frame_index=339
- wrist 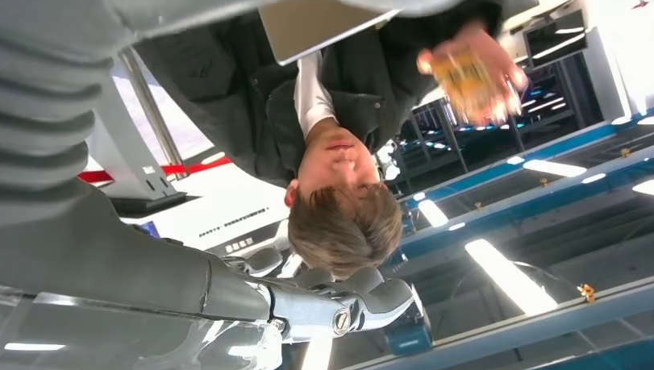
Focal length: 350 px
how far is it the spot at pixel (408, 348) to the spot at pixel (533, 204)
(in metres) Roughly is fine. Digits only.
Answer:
2.5
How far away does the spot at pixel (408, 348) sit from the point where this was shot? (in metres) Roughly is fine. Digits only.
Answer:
2.1
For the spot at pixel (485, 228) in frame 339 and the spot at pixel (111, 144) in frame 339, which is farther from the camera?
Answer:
spot at pixel (485, 228) in frame 339
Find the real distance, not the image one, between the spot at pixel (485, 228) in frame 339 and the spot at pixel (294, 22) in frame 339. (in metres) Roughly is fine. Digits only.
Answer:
4.0
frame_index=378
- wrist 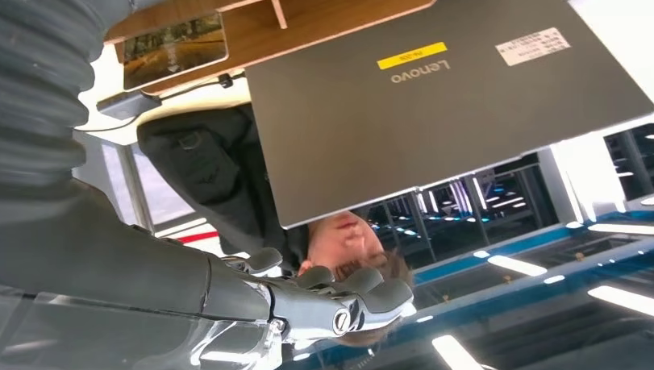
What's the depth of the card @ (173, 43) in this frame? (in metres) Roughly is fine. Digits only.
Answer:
0.2
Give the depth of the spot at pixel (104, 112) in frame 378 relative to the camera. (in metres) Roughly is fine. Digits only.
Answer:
0.5
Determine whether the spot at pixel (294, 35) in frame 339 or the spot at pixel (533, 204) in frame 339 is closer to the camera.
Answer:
spot at pixel (294, 35) in frame 339
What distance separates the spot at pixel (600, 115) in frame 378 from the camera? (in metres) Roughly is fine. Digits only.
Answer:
0.3
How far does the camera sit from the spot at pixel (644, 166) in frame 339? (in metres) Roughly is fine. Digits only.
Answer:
3.5
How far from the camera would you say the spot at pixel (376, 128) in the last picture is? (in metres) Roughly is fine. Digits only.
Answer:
0.4
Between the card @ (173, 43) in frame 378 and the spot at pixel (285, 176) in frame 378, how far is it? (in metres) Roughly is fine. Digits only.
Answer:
0.2
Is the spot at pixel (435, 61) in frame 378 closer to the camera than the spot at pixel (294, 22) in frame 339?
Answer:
Nope.
